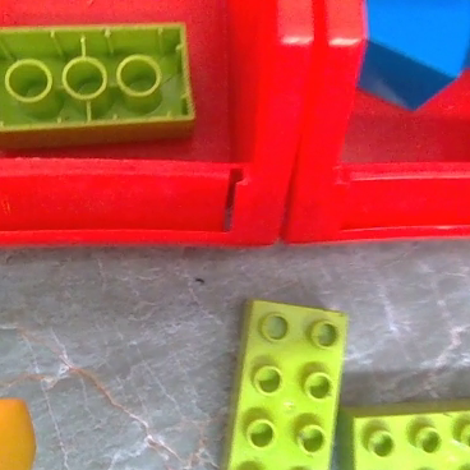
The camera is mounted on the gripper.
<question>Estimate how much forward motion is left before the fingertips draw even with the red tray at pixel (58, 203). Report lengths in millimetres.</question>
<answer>52</answer>
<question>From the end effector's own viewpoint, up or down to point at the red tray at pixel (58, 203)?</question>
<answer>up</answer>
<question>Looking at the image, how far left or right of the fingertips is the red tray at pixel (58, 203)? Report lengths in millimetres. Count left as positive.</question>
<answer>57</answer>
